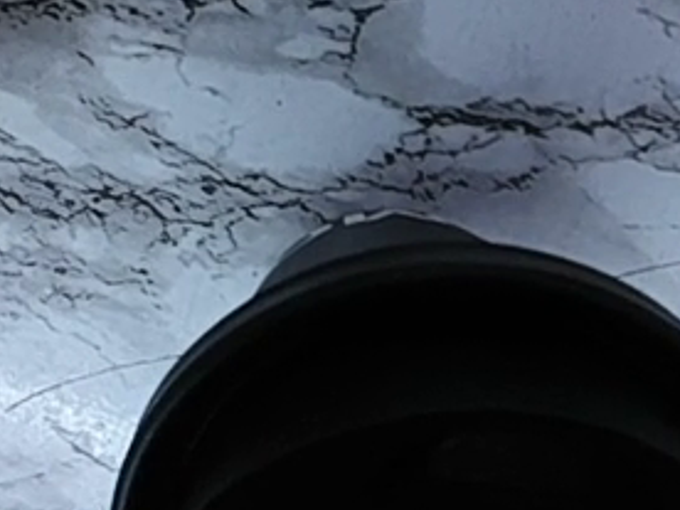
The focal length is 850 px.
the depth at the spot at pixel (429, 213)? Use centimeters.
20.8 centimeters
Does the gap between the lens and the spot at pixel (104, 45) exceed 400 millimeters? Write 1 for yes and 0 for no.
0
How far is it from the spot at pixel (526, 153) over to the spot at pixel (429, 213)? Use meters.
0.028 meters
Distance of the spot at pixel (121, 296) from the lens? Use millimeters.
213 millimeters
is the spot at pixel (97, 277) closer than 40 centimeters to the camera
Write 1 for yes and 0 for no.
1
